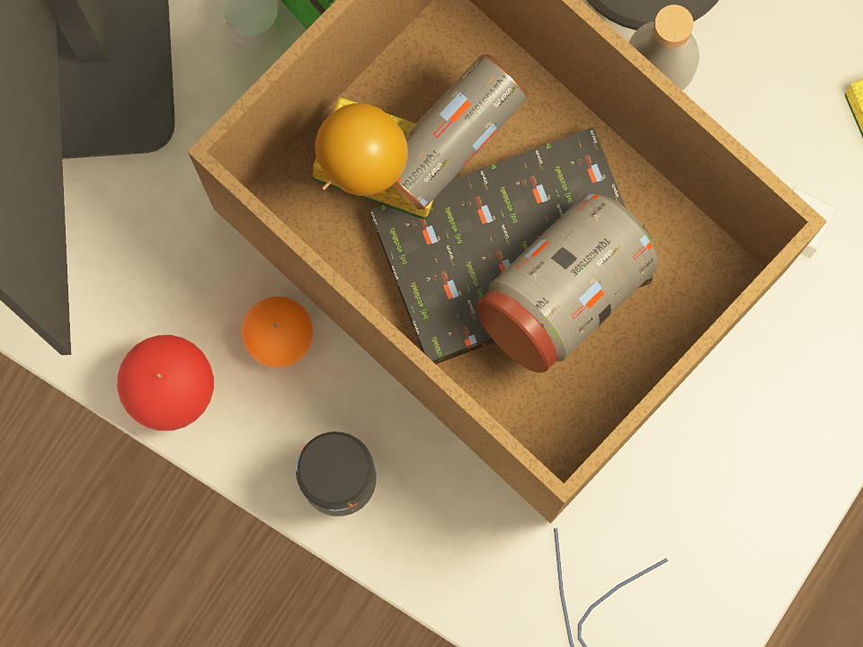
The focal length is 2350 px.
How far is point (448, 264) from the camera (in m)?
2.006
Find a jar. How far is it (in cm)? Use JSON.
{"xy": [567, 282], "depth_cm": 190.2}
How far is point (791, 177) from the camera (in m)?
2.054
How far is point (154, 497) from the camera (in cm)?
263.2
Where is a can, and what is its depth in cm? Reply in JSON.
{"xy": [458, 128], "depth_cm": 192.8}
